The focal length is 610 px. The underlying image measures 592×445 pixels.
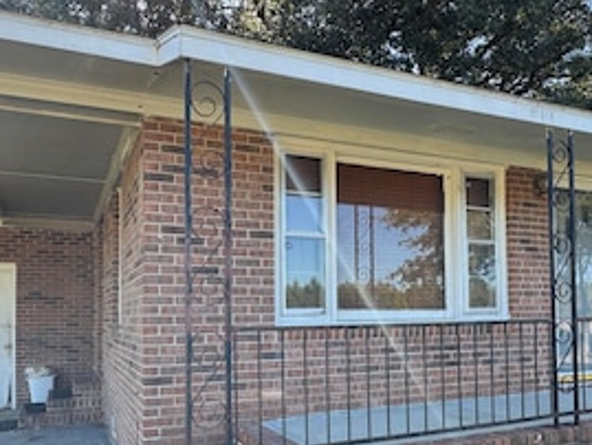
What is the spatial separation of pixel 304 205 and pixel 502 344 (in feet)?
7.31

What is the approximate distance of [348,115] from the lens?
4.51 m

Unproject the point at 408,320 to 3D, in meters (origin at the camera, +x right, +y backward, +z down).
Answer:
(0.95, -4.99, 0.83)

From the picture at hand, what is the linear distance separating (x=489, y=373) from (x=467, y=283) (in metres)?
0.82

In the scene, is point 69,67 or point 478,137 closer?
point 69,67

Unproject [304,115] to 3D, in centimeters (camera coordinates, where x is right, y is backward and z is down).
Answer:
(8, -455, -74)

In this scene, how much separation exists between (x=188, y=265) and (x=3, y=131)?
280cm

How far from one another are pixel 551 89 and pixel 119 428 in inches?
364

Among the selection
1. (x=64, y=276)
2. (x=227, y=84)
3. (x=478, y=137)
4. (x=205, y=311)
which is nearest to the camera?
(x=227, y=84)

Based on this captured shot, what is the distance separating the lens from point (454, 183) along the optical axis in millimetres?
5369

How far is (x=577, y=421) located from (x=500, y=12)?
7.39 meters

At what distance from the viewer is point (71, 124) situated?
4791 mm

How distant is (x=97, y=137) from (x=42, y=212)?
4.31 m

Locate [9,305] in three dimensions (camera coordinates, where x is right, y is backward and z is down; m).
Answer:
(-4.37, -9.58, 1.33)

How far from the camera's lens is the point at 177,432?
13.0 ft

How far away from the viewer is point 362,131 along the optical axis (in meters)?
4.83

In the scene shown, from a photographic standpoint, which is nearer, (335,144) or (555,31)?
(335,144)

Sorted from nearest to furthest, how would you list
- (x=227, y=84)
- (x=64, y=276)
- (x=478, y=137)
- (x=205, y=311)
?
(x=227, y=84)
(x=205, y=311)
(x=478, y=137)
(x=64, y=276)

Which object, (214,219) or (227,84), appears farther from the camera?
(214,219)

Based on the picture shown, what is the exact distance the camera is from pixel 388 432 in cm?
358

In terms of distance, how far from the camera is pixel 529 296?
556 centimetres

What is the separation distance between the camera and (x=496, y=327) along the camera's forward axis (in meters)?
5.27

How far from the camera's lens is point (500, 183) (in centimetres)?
555
